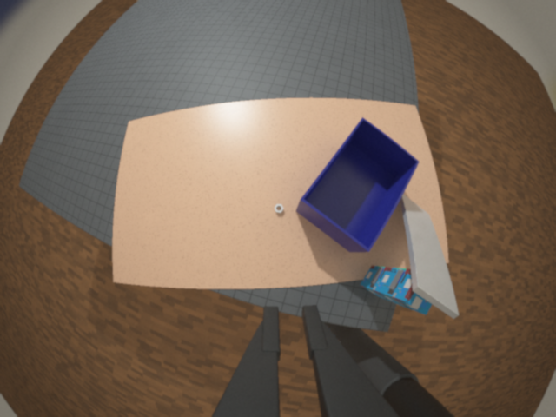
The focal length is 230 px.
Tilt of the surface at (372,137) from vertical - 0 degrees
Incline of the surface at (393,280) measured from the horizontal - 90 degrees
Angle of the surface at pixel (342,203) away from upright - 90 degrees
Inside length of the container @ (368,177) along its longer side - 15.8 centimetres
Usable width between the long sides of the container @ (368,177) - 10.5 centimetres
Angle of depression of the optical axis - 79 degrees
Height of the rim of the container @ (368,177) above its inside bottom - 7.8 centimetres
